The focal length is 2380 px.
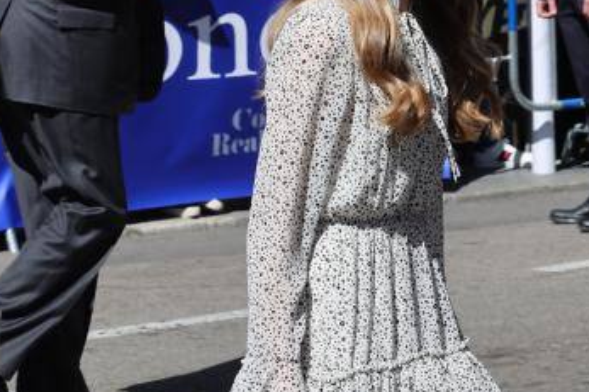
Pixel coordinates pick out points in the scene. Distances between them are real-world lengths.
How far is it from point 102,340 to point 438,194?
15.7 feet

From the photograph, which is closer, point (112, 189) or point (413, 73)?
point (413, 73)

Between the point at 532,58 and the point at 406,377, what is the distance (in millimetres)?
8970

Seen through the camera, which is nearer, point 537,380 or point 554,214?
point 537,380

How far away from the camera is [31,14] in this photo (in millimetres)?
6783

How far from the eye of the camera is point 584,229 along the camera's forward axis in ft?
35.2

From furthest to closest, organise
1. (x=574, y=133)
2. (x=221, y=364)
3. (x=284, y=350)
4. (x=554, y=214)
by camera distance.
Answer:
1. (x=574, y=133)
2. (x=554, y=214)
3. (x=221, y=364)
4. (x=284, y=350)

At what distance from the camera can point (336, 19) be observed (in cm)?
374

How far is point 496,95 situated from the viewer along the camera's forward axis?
3990 mm

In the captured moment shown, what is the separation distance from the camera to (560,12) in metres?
10.9

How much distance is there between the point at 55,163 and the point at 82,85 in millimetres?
238

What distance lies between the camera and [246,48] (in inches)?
459

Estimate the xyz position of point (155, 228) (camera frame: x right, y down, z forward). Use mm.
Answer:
(-660, 153, 11312)

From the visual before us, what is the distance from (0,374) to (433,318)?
3.05m

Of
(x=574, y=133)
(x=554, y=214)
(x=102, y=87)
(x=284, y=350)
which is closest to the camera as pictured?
(x=284, y=350)

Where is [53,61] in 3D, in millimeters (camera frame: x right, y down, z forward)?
(-679, -378, 6733)

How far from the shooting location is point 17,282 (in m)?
6.77

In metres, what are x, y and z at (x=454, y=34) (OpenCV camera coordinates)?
(0.27, -0.27, 4.01)

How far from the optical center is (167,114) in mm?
11433

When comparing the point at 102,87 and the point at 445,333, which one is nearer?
the point at 445,333

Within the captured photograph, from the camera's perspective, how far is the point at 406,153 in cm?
380

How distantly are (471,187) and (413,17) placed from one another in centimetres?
829

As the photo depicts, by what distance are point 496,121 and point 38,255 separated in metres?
2.96
